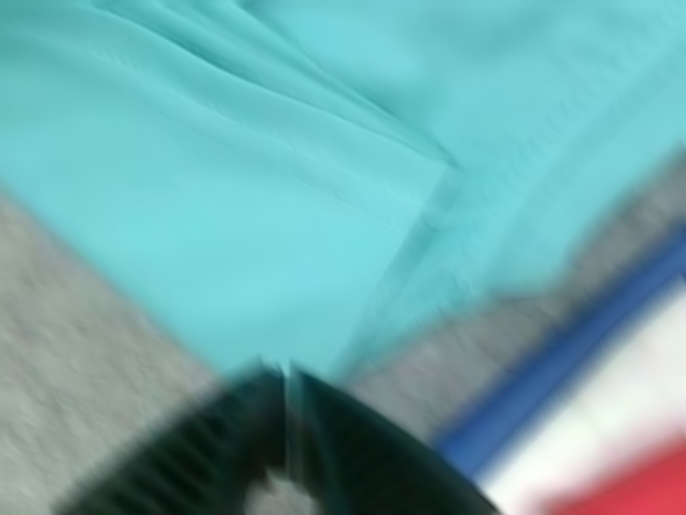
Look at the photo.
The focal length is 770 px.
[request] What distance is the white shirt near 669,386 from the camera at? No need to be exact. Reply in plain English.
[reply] The camera's distance to the white shirt near 669,386 comes out to 17 cm.
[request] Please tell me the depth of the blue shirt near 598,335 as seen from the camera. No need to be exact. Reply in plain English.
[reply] The distance between the lens and the blue shirt near 598,335 is 18 cm.
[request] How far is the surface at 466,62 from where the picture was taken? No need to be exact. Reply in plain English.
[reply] Measured from the camera, the surface at 466,62 is 16 cm away.
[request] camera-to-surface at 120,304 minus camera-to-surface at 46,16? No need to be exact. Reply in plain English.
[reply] Relative to the surface at 46,16, the surface at 120,304 is further back by 4 cm.
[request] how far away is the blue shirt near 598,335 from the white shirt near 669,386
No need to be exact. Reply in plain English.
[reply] Taking depth into account, the white shirt near 669,386 and the blue shirt near 598,335 are 2 cm apart.
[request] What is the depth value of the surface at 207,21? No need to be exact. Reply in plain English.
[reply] In camera coordinates, the surface at 207,21 has a depth of 16 cm.
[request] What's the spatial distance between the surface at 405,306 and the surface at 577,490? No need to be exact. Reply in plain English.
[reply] The estimated distance from the surface at 577,490 to the surface at 405,306 is 6 cm.
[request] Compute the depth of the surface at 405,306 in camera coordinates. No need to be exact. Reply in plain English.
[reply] Relative to the camera, the surface at 405,306 sits at a depth of 18 cm.
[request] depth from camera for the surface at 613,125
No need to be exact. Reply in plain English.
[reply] The distance between the lens and the surface at 613,125 is 16 cm.
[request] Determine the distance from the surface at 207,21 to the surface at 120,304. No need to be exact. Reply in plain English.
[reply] Taking depth into account, the surface at 207,21 and the surface at 120,304 are 8 cm apart.
